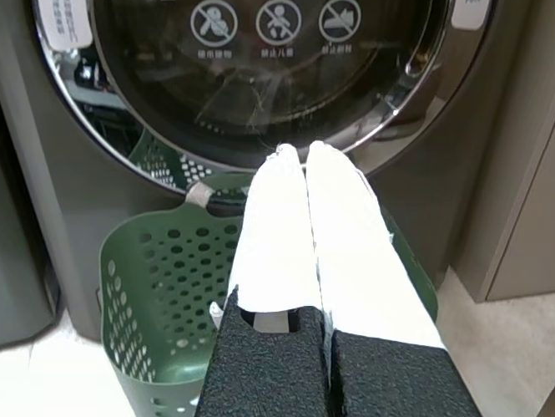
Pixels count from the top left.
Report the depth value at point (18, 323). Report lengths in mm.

878 mm.

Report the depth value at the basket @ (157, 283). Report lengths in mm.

785 mm.

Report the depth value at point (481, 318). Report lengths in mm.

1008 mm.

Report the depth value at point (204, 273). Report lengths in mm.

807 mm.

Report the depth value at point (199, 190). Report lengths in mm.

715 mm.

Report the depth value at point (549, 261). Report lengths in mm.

980 mm.

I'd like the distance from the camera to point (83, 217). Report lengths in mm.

746 mm.

